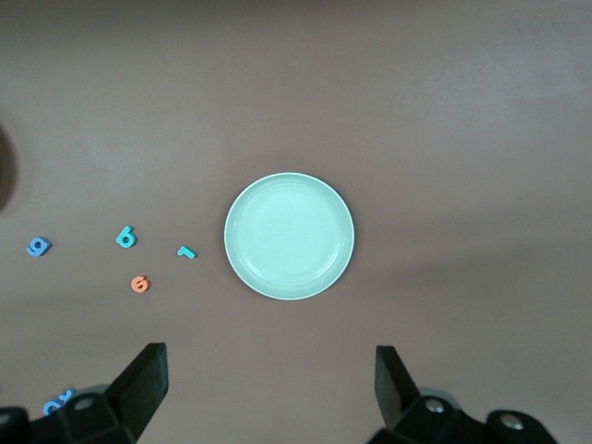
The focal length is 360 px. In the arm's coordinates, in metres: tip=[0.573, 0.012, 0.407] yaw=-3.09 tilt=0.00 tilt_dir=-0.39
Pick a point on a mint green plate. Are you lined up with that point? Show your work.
Mint green plate: pixel (289, 236)
Where the gripper would land: (290, 231)
Error right in the picture: about -0.002 m
Error up in the picture: about -0.008 m
Picture right, in the arm's axes = (cos(yaw), sin(yaw)) = (cos(-3.09), sin(-3.09)) = (-0.999, -0.052)
Picture up, in the arm's axes = (-sin(yaw), cos(yaw)) = (0.052, -0.999)
Move = error right * picture right + error up * picture up = -0.002 * (-0.999, -0.052) + (-0.008) * (0.052, -0.999) = (0.002, 0.008) m
Target = tip + move = (0.573, 0.012) + (0.002, 0.008) = (0.575, 0.020) m
Length of the move = sqrt(0.002^2 + 0.008^2) = 0.008 m
Lined up (within 0.02 m)? 0.008 < 0.02, so yes
